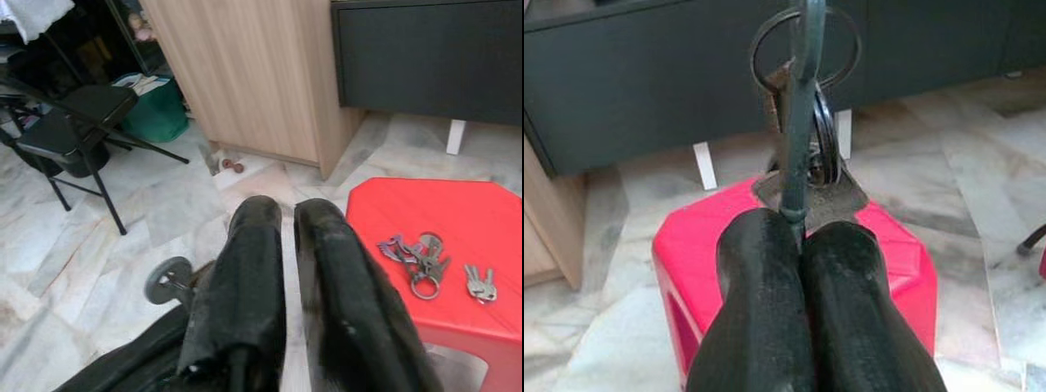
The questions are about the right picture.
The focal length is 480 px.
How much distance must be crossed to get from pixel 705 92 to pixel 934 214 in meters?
0.631

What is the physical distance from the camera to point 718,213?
1.981 feet

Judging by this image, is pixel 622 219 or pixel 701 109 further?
pixel 622 219

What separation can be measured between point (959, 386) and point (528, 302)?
3.118 feet

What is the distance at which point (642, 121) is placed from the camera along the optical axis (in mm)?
1056

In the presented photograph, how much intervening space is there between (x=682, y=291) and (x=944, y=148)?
3.550 feet

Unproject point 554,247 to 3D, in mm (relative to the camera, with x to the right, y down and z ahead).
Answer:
(-496, 109, 995)

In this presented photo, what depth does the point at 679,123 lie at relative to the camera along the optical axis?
1.090 metres

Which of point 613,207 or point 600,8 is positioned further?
point 613,207

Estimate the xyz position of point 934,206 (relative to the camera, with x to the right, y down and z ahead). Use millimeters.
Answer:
(378, 29, 1221)

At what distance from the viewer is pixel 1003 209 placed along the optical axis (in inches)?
46.99

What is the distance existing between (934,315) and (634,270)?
31.05 inches

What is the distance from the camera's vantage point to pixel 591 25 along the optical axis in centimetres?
91.0

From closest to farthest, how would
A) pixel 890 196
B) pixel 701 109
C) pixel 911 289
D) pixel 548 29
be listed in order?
pixel 911 289, pixel 548 29, pixel 701 109, pixel 890 196

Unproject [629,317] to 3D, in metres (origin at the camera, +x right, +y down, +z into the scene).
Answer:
(-0.344, 0.269, 1.022)

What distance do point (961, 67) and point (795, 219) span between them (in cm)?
124.5

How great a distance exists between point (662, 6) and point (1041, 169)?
1.034 m

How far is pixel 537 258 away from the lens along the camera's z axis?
998 mm

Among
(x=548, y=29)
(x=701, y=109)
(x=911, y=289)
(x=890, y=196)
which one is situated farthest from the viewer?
(x=890, y=196)

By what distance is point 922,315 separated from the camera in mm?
537

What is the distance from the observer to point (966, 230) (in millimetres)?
1153

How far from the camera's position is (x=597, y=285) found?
1.100 m

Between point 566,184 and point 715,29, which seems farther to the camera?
point 566,184
